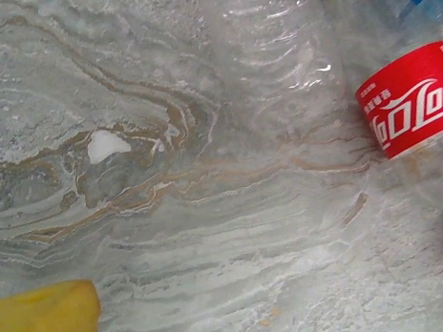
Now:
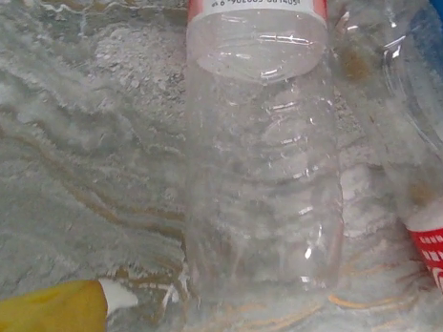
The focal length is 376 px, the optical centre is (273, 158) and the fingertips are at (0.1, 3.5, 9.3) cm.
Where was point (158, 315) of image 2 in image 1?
[147, 160]
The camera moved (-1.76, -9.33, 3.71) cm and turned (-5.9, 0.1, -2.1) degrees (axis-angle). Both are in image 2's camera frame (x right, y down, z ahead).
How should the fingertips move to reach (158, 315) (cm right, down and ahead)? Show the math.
In image 1: (147, 160)
Lens distortion: small
Corrected for the turn = (147, 160) rotated by (5.9, -0.1, 2.1) degrees = (146, 116)
Shift in y = 116 − 315 = -199 px
Pixels from centre = 116 − 158 = -42 px
Depth = (focal length × move down − pixels from centre × move ahead) / shift = (376 × (-9.33) − (-42) × 3.71) / (-199) = (-3508.08 − (-155.82)) / (-199) = -3352.26 / (-199) = 16.8 cm
Right of the camera = (x − centre x) × depth / focal length = (158 − 273) × 16.8 / 376 = -5.1 cm
Down from the camera = (y − centre y) × depth / focal length = (315 − 158) × 16.8 / 376 = 7.0 cm
From the fingertips = (right, down, depth) − fingertips = (-5.1, 7.0, 16.8) − (0.1, 3.5, 9.3) = (-5.2, 3.5, 7.5) cm
If I closed now, would that point be between the fingertips? no
